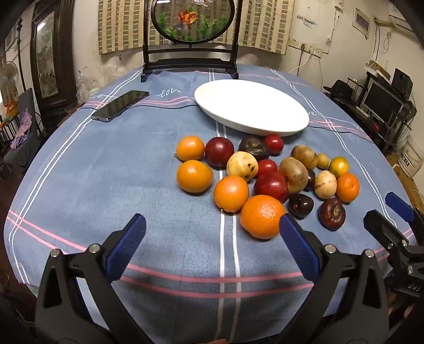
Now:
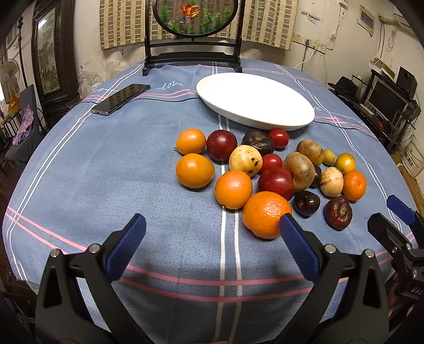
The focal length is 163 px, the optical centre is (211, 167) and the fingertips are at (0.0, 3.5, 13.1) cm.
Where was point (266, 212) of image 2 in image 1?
[262, 214]
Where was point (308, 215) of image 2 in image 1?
[302, 217]
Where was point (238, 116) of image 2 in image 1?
[235, 123]
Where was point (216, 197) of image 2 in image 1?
[214, 200]
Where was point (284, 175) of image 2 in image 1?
[279, 179]
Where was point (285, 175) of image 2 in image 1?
[280, 180]
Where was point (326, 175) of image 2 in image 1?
[319, 179]
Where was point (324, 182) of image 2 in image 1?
[318, 185]
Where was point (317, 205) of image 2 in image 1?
[311, 207]
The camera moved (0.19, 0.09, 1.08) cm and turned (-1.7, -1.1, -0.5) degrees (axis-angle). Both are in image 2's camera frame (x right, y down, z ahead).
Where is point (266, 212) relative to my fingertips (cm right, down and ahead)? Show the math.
Match in image 1: (262, 214)
Lens distortion: small
Without the rotation = (262, 214) rotated by (1.7, 1.1, 0.5) degrees = (265, 210)
Disparity in y = 210 − 212 = -2 px, too small to triangulate
Depth ≈ 12.4 cm
Right of the camera ≈ 4.4 cm
Down from the camera ≈ 3.6 cm
From the fingertips = (right, down, depth) − fingertips = (4.4, 3.6, 12.4) − (0.0, 3.5, 13.1) = (4.4, 0.1, -0.7) cm
Between the fingers? maybe
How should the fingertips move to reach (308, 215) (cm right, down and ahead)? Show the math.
Match in image 1: (302, 217)
Lens distortion: too large to triangulate
Depth ≈ 15.9 cm
Right of the camera ≈ 11.2 cm
Down from the camera ≈ 5.6 cm
From the fingertips = (right, down, depth) − fingertips = (11.2, 5.6, 15.9) − (0.0, 3.5, 13.1) = (11.2, 2.1, 2.8) cm
Between the fingers? no
